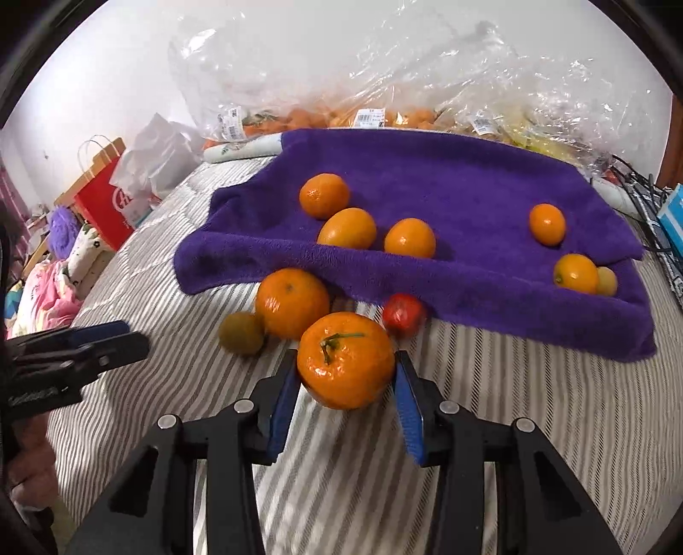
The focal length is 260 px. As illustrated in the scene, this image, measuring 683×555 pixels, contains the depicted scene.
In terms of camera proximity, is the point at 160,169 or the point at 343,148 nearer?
the point at 343,148

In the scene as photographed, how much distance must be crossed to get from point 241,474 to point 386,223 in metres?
0.189

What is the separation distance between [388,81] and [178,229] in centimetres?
35.5

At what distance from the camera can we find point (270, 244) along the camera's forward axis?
6.12 inches

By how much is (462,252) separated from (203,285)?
7.81 inches

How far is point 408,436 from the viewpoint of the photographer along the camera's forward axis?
0.259 feet

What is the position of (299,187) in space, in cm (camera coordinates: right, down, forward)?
(-4.7, -10.2, 24.4)

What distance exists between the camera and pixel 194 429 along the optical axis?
0.216 ft

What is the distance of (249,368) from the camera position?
0.146 metres

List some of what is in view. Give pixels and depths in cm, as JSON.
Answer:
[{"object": "stemmed orange", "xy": [345, 363], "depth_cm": 9.9}, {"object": "purple towel", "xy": [427, 192], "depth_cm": 22.2}, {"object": "red fruit", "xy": [403, 316], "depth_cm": 13.3}, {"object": "striped bed cover", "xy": [506, 388], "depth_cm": 11.6}]

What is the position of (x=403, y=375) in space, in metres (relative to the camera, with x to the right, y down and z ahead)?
(0.022, 0.034, 0.099)

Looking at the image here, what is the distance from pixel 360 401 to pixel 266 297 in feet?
0.244

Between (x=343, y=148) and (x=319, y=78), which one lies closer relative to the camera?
(x=343, y=148)

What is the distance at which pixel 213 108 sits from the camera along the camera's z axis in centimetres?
29.2

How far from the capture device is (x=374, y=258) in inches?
5.37

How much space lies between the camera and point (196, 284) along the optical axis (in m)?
0.187

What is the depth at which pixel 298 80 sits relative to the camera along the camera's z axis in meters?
0.333

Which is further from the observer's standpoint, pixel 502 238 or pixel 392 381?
pixel 502 238
